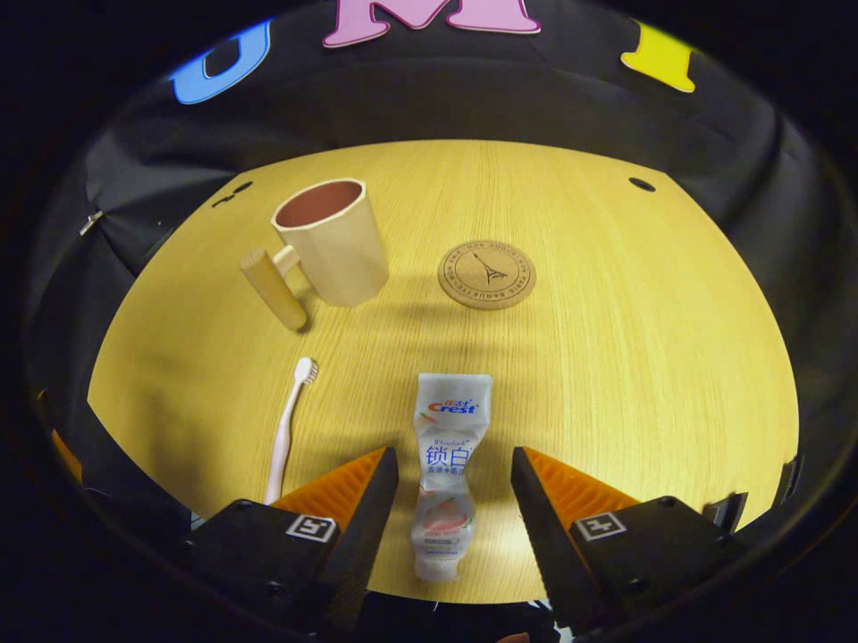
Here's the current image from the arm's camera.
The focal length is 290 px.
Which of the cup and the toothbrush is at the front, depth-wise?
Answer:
The cup.
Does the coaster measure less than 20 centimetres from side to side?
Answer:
yes
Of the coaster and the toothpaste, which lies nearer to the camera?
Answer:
The toothpaste sits closer.
